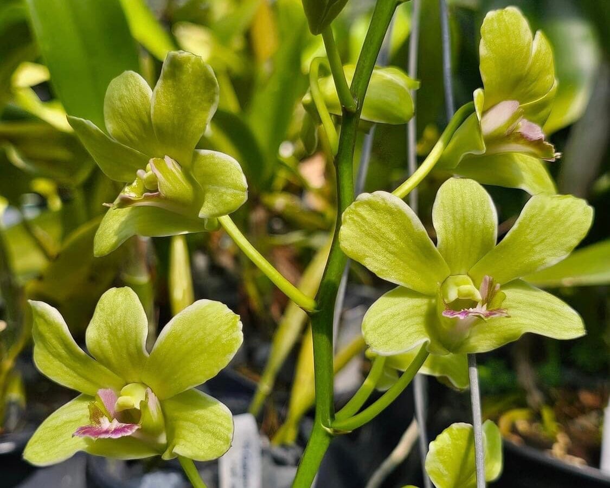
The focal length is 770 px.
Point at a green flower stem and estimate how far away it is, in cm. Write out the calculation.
Position in the image: (384, 398)
Edges: (336, 430), (427, 356)
Span in the image = sqrt((427 - 336)**2 + (430 - 356)**2) = 117 px
True span ~ 3.0 cm
Distance = focal length * true span / span in the image = 770 * 3.0 / 117 = 19.7 cm
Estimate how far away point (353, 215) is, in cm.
18.0
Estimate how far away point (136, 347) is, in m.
0.197
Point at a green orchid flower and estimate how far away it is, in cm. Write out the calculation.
Position in the image: (462, 269)
Edges: (352, 258), (577, 244)
Span in the image = sqrt((577 - 352)**2 + (258 - 244)**2) = 225 px
True span ~ 5.6 cm
Distance = focal length * true span / span in the image = 770 * 5.6 / 225 = 19.2 cm
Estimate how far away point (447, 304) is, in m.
0.195
